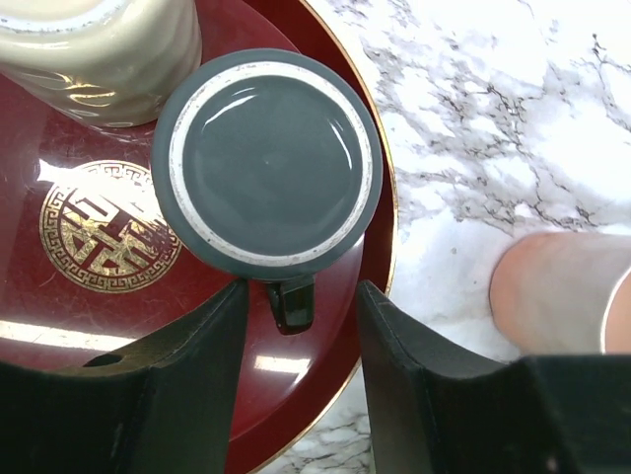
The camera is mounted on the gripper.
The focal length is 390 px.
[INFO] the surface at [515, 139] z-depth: 26.0 centimetres.
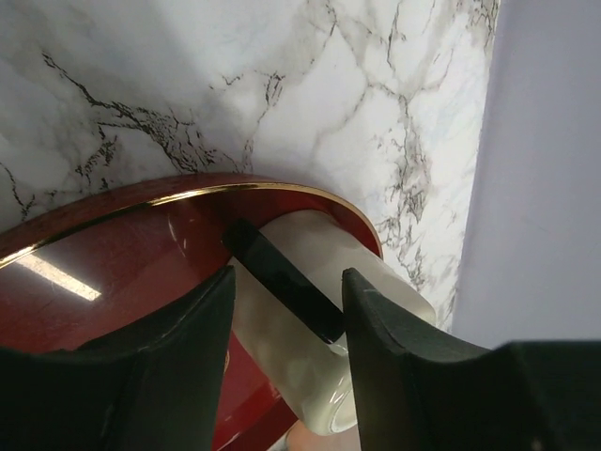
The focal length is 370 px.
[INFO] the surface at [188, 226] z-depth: 16.5 centimetres.
